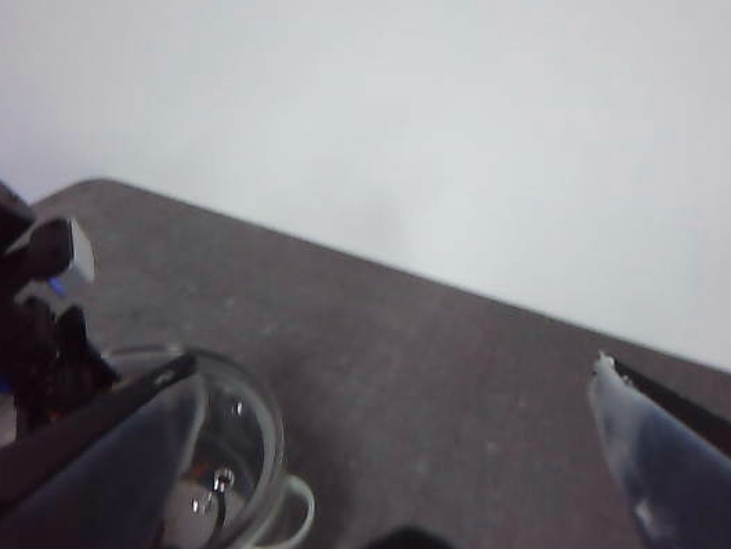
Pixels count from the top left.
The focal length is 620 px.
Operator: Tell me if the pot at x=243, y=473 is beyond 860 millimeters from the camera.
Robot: no
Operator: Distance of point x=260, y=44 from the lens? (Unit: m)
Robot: roughly 0.856 meters
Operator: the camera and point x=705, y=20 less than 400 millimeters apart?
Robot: no
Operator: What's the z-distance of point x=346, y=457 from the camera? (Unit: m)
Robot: roughly 0.685 meters
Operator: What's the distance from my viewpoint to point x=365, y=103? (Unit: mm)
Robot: roughly 838 millimeters
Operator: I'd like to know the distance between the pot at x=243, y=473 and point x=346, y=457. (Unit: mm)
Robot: roughly 143 millimeters
